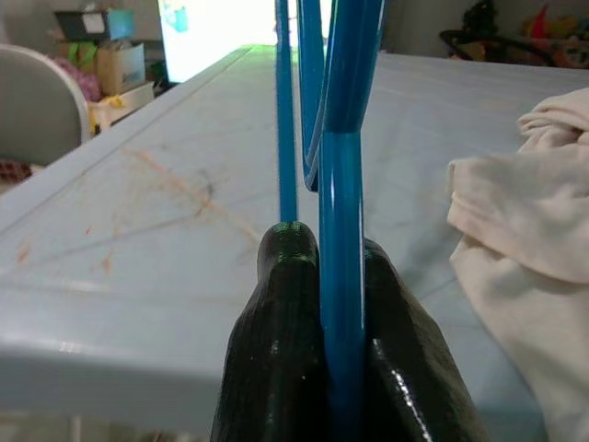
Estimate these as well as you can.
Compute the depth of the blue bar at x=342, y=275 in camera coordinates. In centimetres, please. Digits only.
5.9
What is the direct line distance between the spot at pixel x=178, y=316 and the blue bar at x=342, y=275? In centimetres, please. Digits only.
12.3
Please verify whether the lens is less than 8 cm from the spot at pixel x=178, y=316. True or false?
false
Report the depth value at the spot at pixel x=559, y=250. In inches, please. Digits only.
6.3
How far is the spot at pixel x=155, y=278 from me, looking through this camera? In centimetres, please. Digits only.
18.1
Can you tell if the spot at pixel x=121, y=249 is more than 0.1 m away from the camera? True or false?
true
